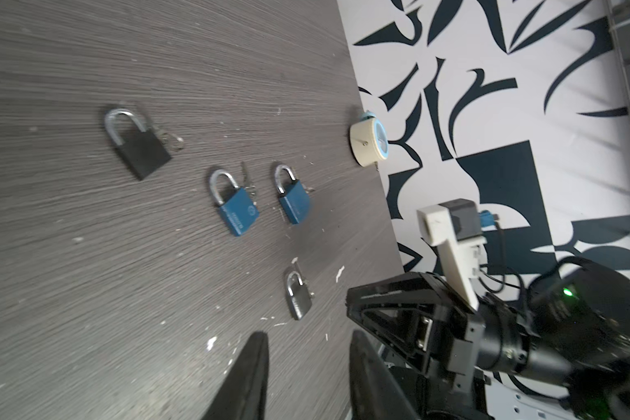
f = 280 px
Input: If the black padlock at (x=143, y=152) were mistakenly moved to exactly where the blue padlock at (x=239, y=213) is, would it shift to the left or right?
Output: right
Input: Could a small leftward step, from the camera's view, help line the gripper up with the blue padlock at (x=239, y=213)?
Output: yes
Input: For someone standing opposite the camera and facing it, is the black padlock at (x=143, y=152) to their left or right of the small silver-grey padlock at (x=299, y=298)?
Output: right
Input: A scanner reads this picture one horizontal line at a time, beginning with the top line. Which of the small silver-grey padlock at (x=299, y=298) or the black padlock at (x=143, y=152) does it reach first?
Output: the black padlock
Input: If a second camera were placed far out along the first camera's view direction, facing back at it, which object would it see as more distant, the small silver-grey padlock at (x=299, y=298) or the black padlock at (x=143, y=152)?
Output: the black padlock
